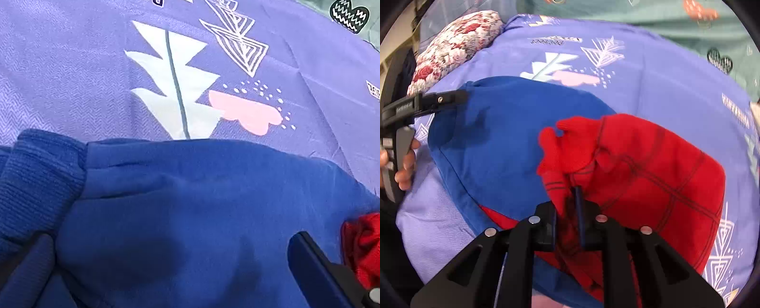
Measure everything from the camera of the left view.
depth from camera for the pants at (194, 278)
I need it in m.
0.120 metres
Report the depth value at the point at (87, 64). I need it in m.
0.220 metres
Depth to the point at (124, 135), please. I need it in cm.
19.6 centimetres
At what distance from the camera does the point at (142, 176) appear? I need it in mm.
125 millimetres
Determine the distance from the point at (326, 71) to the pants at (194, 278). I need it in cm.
44.8 centimetres
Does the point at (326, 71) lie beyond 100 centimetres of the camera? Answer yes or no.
no
